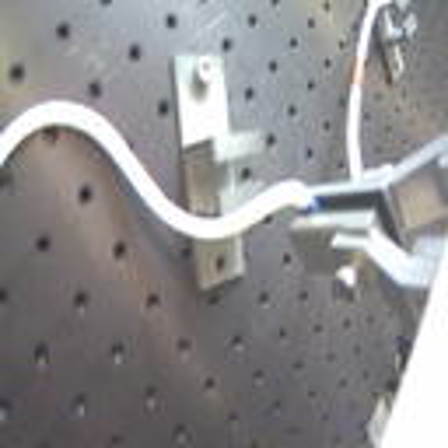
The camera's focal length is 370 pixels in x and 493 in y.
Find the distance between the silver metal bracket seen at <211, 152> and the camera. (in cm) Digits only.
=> 15.9
